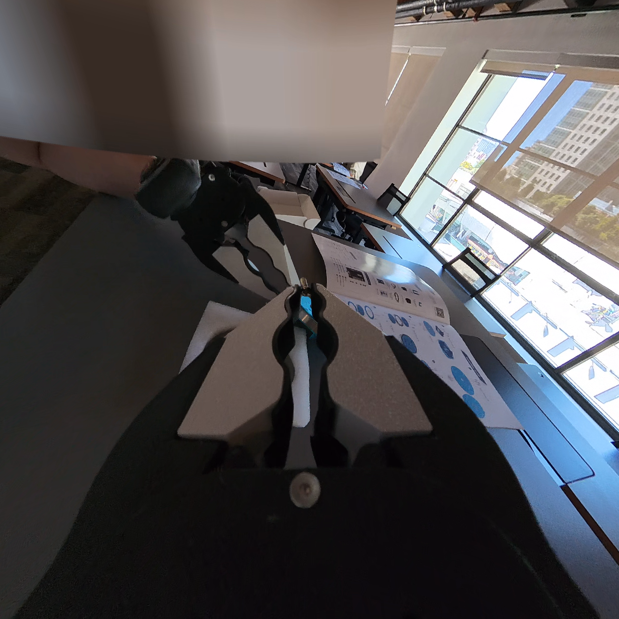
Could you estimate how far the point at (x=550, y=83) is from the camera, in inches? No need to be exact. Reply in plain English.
The camera sees the point at (x=550, y=83) at a depth of 121 inches.
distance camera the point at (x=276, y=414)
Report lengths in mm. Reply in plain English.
From where the picture was taken, the point at (x=276, y=414) is about 70 millimetres away.
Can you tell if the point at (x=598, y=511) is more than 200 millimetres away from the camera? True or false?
True
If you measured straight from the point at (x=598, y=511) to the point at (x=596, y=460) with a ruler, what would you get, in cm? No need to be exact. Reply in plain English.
Measured point to point, the point at (x=598, y=511) and the point at (x=596, y=460) are 12 centimetres apart.
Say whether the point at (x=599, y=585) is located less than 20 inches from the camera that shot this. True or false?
True
